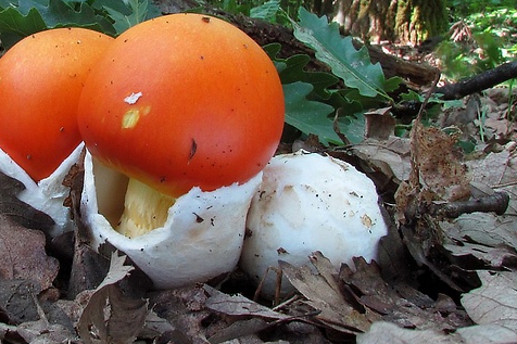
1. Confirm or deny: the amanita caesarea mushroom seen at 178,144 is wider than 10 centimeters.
No.
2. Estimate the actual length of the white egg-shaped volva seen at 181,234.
6.2 centimeters.
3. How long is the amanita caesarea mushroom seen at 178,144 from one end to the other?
10.0 centimeters.
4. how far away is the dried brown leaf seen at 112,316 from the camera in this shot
29.6 centimeters.
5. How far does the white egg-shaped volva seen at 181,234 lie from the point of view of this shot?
31.9 centimeters.
